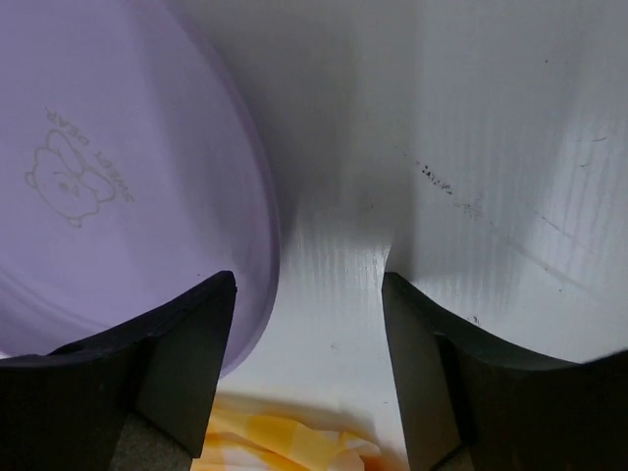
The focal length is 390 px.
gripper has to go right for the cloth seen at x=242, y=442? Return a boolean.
False
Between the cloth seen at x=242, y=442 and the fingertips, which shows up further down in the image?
The cloth seen at x=242, y=442
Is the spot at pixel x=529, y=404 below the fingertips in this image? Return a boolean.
True
